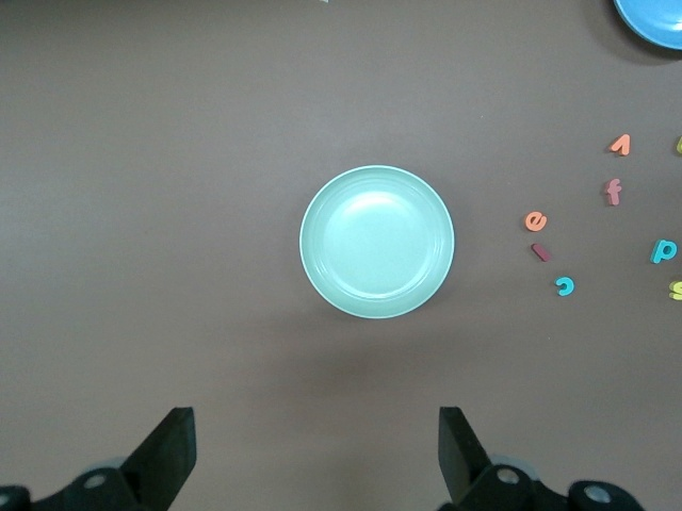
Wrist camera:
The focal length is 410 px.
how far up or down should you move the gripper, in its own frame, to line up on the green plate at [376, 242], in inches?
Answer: up: 2.1 in
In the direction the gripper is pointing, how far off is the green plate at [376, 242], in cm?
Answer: 38.8 cm
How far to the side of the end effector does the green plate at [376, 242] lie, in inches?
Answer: right: 2.1 in
